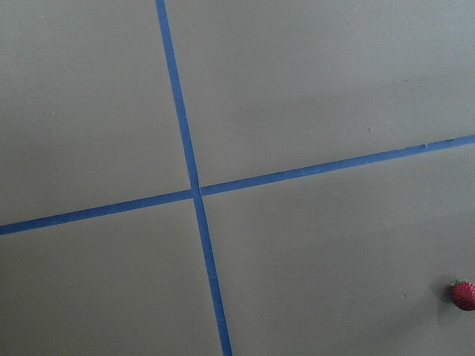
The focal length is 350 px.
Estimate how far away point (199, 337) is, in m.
0.37
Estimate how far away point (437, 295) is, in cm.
38.9
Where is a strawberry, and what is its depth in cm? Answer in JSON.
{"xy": [464, 294], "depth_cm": 36.7}
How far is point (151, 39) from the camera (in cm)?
37.8
